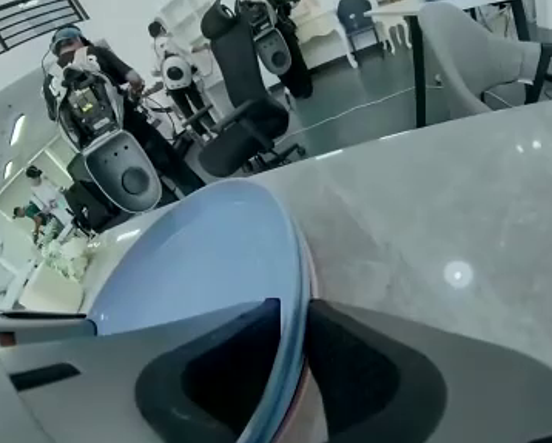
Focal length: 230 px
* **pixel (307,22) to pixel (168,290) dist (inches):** 122.3
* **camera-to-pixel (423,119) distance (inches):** 42.2
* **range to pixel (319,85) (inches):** 100.1
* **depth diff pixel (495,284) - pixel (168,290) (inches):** -2.8
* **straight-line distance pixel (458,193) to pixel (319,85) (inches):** 115.8
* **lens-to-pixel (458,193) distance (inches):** 5.6
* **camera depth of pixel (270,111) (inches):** 45.0
